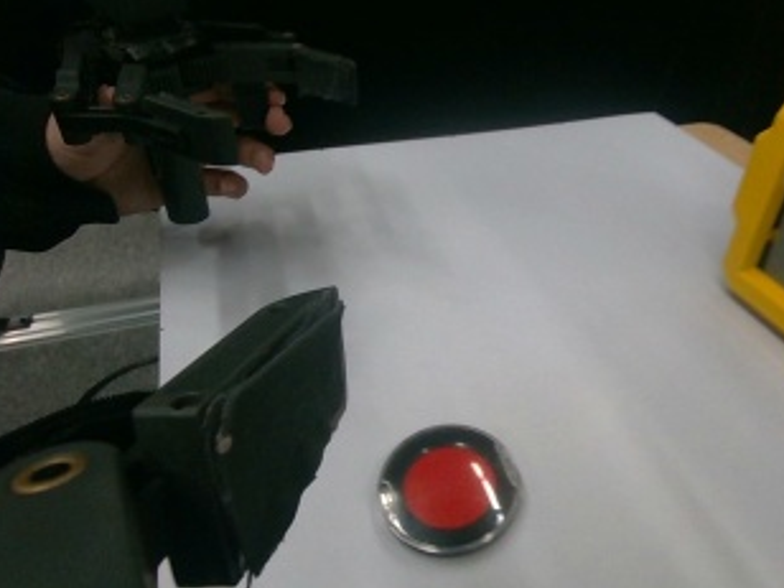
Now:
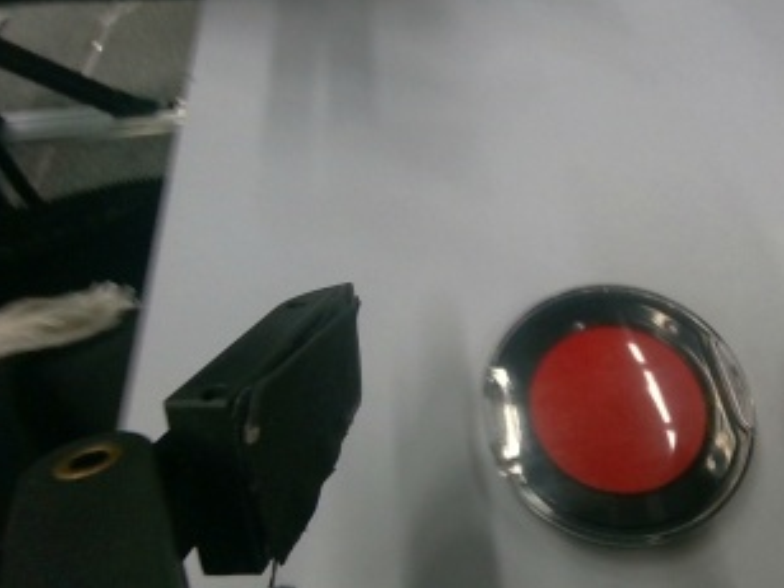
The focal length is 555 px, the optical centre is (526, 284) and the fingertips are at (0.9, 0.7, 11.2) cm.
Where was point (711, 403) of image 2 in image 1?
[497, 477]
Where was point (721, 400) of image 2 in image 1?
[502, 475]
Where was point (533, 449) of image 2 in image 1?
[406, 513]
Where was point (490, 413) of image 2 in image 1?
[382, 500]
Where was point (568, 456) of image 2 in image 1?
[426, 514]
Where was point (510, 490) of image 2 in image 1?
[395, 537]
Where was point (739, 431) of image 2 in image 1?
[511, 488]
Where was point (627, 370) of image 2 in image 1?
[454, 468]
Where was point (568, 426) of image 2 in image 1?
[425, 499]
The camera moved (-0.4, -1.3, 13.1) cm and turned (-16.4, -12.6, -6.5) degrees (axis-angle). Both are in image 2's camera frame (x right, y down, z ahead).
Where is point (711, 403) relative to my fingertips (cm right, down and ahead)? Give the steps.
Same point in image 1: (497, 477)
Lens distortion: small
Without the rotation = (497, 477) rotated by (16.4, 12.6, 6.5) degrees = (607, 314)
Shift in x = 607 − 711 = -104 px
Pixels from centre = 607 − 526 = 81 px
Depth = (focal length × move right − pixels from centre × move ahead) / shift = (555 × (-0.4) − 81 × 13.1) / (-104) = (-222 − 1061.1) / (-104) = -1283.1 / (-104) = 12.3 cm
Right of the camera = (x − centre x) × depth / focal length = (711 − 526) × 12.3 / 555 = 4.1 cm
Down from the camera = (y − centre y) × depth / focal length = (403 − 284) × 12.3 / 555 = 2.6 cm
Offset = (right, down, depth) − fingertips = (4.1, 2.6, 12.3) − (0.9, 0.7, 11.2) = (3.2, 1.9, 1.1) cm
Would the fingertips close on that exact spot? no
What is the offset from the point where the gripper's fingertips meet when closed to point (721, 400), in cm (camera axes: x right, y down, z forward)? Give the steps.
Same point in image 1: (502, 475)
Lens distortion: small
Without the rotation = (502, 475) rotated by (16.4, 12.6, 6.5) degrees = (612, 313)
Shift in x = 612 − 721 = -109 px
Pixels from centre = 612 − 526 = 86 px
Depth = (focal length × move right − pixels from centre × move ahead) / shift = (555 × (-0.4) − 86 × 13.1) / (-109) = (-222 − 1126.6) / (-109) = -1348.6 / (-109) = 12.4 cm
Right of the camera = (x − centre x) × depth / focal length = (721 − 526) × 12.4 / 555 = 4.4 cm
Down from the camera = (y − centre y) × depth / focal length = (400 − 284) × 12.4 / 555 = 2.6 cm
Offset = (right, down, depth) − fingertips = (4.4, 2.6, 12.4) − (0.9, 0.7, 11.2) = (3.5, 1.9, 1.2) cm
Would the fingertips close on that exact spot? no
